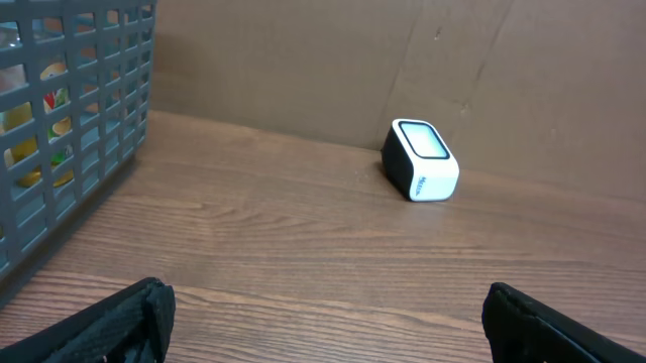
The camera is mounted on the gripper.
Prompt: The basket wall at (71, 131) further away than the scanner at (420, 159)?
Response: Nope.

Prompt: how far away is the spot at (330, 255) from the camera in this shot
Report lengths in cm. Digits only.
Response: 36.2

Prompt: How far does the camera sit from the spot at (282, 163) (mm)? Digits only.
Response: 517

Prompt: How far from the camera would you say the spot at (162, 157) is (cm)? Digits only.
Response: 45.6

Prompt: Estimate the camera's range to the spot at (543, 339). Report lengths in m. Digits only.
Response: 0.072

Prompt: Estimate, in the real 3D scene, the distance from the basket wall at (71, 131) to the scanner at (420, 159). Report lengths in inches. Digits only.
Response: 16.2

